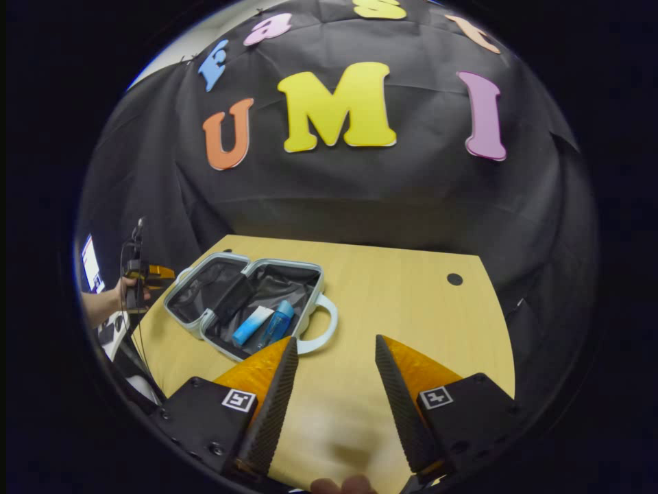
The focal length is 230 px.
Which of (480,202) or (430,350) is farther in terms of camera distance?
(480,202)

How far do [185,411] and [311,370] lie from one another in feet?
1.320

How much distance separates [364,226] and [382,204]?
0.115 m

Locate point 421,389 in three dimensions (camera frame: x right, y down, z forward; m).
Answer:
(0.042, 0.071, 0.075)

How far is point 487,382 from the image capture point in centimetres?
6.1

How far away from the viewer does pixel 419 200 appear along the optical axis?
2.217ft

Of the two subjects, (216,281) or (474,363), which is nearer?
(474,363)

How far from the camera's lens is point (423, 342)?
1.365ft

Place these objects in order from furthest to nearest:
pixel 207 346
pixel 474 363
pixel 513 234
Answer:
pixel 513 234, pixel 207 346, pixel 474 363

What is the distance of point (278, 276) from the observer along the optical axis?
0.638 m

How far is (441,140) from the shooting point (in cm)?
54.4

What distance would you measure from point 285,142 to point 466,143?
1.902ft

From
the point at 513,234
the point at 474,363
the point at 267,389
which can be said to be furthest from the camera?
the point at 513,234

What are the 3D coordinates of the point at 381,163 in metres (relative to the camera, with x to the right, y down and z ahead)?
(0.161, -0.299, 0.649)

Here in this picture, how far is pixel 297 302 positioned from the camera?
20.88 inches

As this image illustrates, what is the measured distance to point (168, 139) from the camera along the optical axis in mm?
745

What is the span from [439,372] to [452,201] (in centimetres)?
69.5

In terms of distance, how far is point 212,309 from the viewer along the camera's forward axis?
1.543 feet

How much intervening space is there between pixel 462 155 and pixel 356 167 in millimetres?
342

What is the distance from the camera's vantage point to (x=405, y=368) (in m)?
0.095

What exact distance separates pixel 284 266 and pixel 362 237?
13.29 inches

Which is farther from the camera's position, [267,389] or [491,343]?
[491,343]

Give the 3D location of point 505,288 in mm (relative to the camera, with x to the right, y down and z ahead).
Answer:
(765, 180, 737)
